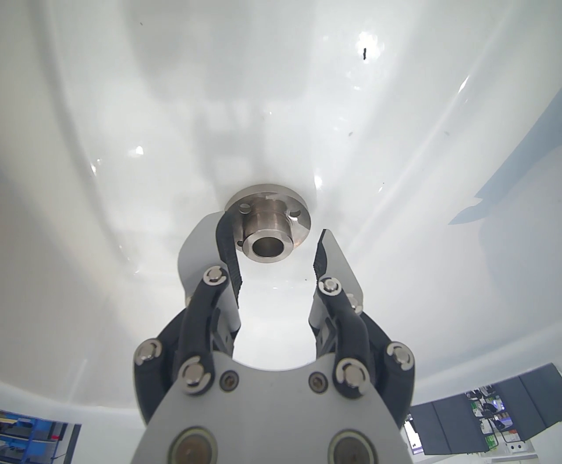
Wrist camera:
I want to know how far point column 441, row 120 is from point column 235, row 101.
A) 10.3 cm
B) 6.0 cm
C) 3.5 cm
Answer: A)
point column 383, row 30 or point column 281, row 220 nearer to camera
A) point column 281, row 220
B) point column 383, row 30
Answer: B)
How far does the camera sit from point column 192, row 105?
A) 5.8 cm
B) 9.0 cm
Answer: B)
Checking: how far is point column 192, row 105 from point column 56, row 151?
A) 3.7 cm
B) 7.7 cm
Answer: B)
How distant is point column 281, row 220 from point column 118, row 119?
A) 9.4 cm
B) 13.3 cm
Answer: A)
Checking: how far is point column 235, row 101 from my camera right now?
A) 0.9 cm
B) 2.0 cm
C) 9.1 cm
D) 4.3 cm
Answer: C)
